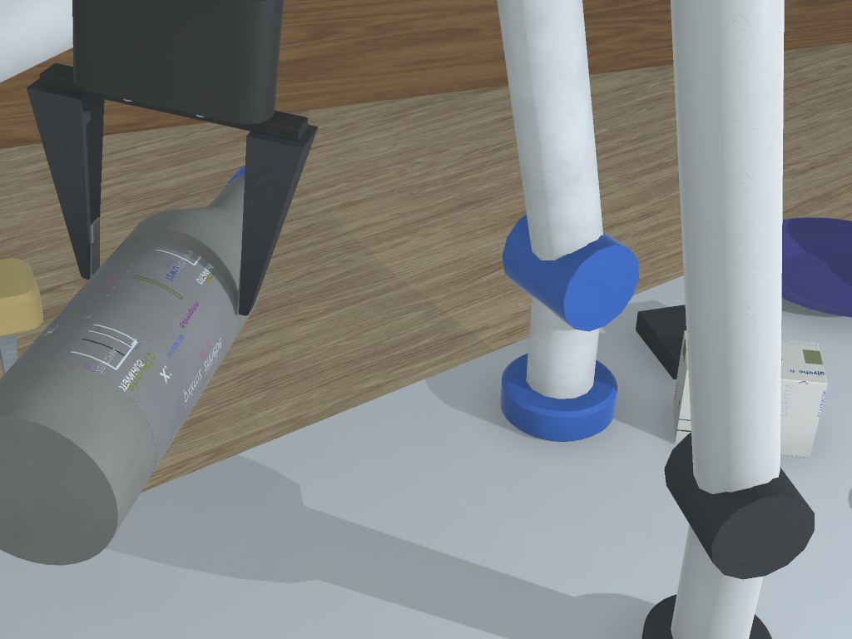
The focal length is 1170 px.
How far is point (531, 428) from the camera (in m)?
1.073
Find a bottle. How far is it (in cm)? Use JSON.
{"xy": [116, 380], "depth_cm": 48.7}
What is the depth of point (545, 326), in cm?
103.9
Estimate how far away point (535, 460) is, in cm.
105.3
